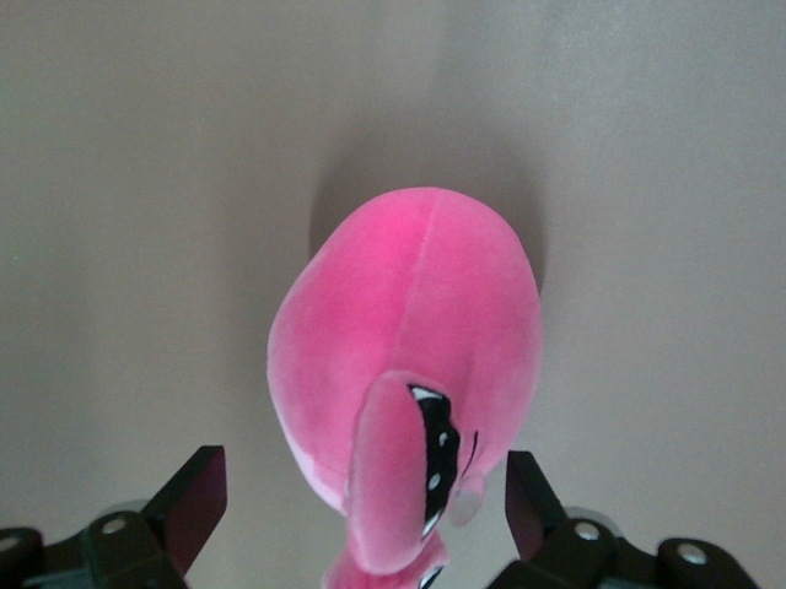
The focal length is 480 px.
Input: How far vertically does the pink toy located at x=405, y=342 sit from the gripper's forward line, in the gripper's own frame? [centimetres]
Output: up 4.6
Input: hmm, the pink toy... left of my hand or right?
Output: right
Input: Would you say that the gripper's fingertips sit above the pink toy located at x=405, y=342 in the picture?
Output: no
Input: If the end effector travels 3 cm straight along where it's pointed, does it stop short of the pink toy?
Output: no
